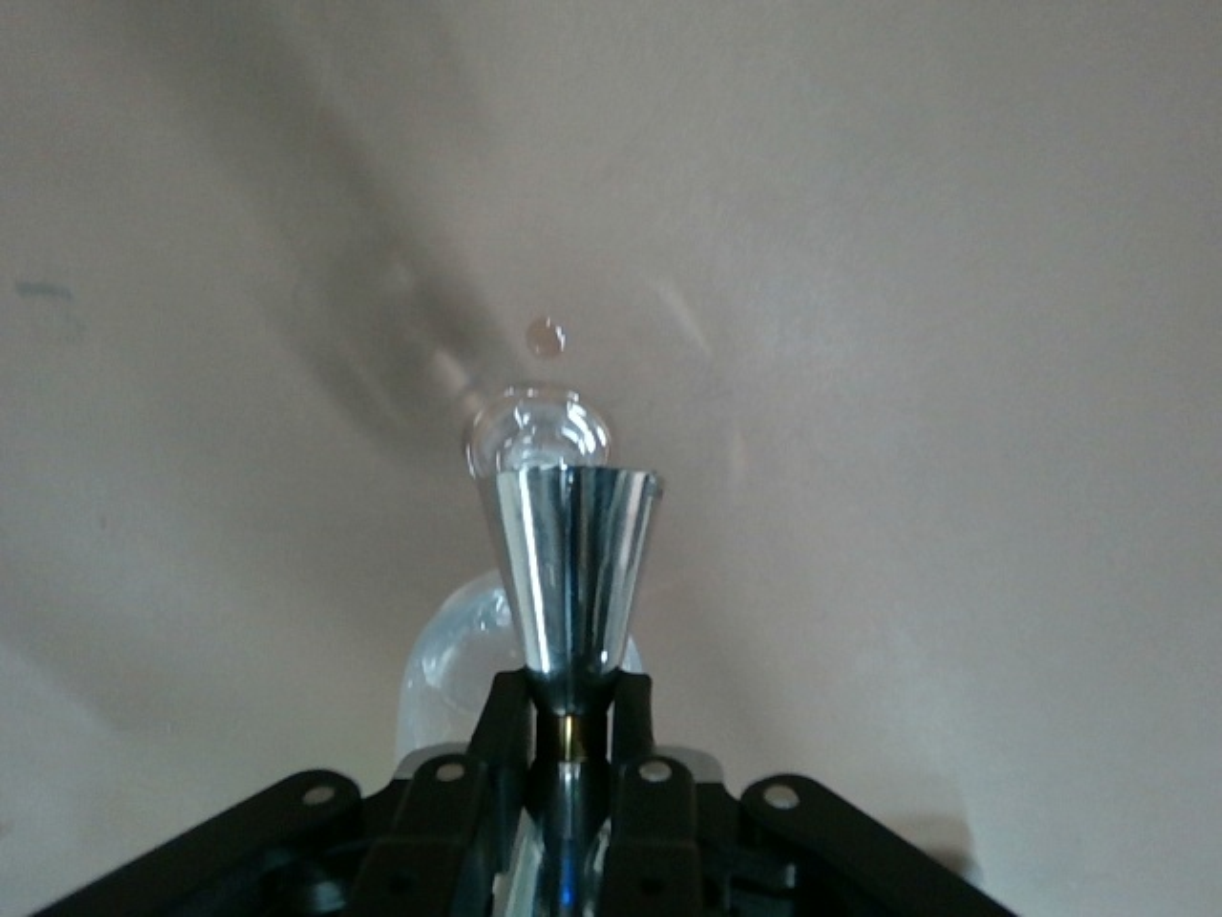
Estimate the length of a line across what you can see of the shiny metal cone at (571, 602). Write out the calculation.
True span ~ 4.8 cm
Edges: (571, 467), (571, 713)
Span in the image = 713 - 467 = 246 px
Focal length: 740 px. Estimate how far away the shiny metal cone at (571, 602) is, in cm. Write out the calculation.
Depth = focal length * true span / span in the image = 740 * 4.8 / 246 = 14.4 cm
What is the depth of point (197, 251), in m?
0.287
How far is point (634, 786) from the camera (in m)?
0.114
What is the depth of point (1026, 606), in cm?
43.2
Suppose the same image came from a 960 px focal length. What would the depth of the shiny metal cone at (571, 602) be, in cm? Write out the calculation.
Depth = focal length * true span / span in the image = 960 * 4.8 / 246 = 18.7 cm
